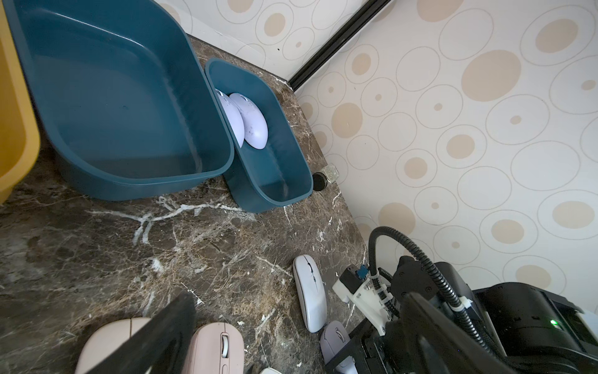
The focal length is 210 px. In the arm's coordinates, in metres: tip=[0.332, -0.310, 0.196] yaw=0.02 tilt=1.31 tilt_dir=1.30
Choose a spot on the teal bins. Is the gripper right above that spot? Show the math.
Teal bins: pixel (136, 185)
Where the gripper would land: (149, 342)
Offset right in the picture ~ -0.072 m
Offset up in the picture ~ 0.091 m
Picture right, in the arm's axes = (cos(yaw), sin(yaw)) = (cos(0.02), sin(0.02)) = (1.000, 0.020)
Picture up, in the arm's axes = (-sin(yaw), cos(yaw)) = (-0.020, 1.000)
Move = offset right * picture right + offset up * picture up = -0.072 * (1.000, 0.020) + 0.091 * (-0.020, 1.000) = (-0.074, 0.090) m
Goal = tip + move = (0.332, -0.310) + (-0.074, 0.090) = (0.258, -0.220) m
Length of the move = sqrt((-0.074)**2 + 0.090**2) = 0.117 m
Lined up (within 0.02 m)? 0.117 >= 0.02, so no
